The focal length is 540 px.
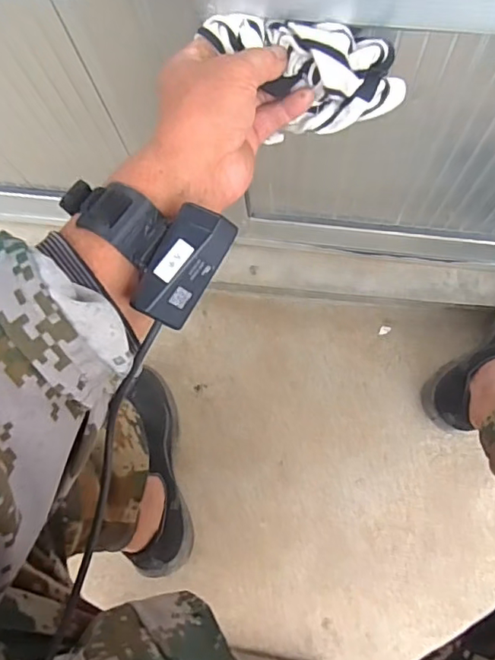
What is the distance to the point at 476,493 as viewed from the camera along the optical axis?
0.793 meters

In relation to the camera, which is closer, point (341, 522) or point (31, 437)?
point (31, 437)

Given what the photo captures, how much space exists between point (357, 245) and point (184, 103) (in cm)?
51.0

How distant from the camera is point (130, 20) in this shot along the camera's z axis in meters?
0.421

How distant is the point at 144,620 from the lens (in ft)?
1.279

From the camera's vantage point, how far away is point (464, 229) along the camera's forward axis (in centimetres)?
70.9

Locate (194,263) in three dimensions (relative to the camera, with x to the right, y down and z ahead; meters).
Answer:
(-0.030, -0.038, 0.306)

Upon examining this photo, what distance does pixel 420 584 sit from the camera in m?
0.781

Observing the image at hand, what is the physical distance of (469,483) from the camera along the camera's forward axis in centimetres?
79.7

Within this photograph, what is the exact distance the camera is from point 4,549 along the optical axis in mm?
286

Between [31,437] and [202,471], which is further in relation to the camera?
[202,471]

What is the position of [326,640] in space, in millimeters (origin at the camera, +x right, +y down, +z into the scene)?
(110, 426, 768)

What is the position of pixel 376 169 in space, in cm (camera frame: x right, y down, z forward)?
(14.4, -17.9, 59.1)

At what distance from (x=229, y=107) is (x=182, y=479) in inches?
24.45

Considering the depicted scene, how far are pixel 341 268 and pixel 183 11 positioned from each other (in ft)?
1.577

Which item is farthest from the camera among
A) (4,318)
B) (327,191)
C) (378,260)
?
(378,260)

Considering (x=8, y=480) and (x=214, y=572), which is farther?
(x=214, y=572)

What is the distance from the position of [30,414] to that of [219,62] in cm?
24.1

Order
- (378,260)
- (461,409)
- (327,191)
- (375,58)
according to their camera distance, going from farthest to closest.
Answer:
(378,260), (461,409), (327,191), (375,58)

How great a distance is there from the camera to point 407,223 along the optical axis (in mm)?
718

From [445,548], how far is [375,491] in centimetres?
12.3

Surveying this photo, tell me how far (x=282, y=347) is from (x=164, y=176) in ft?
1.827

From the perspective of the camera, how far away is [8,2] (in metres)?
0.442
